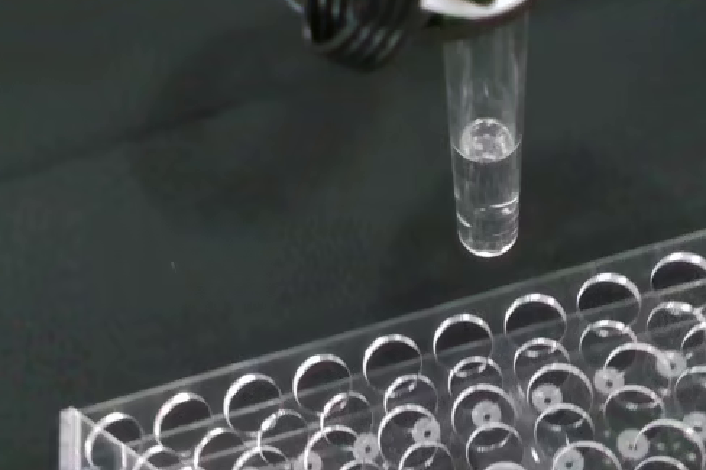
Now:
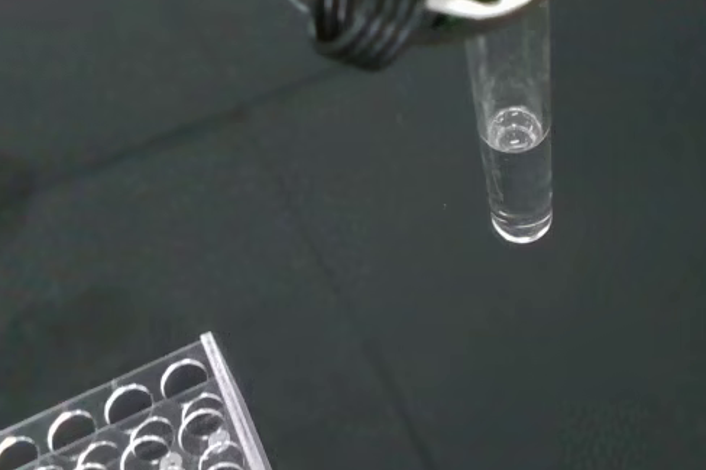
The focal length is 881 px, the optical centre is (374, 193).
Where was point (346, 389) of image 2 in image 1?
out of view
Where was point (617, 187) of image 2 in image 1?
out of view
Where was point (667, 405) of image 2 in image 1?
out of view
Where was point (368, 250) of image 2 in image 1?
out of view
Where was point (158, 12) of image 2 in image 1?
out of view
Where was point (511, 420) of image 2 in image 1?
out of view
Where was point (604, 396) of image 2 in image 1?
out of view
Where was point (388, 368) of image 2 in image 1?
out of view
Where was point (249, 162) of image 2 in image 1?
out of view
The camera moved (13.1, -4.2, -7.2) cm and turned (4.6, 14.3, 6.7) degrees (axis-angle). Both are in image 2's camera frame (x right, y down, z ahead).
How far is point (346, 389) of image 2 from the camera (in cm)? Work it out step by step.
Match in image 1: out of view, so can't triangulate
Depth ≈ 44.1 cm
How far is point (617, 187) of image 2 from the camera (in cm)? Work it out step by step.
Match in image 1: out of view, so can't triangulate
Depth ≈ 50.2 cm
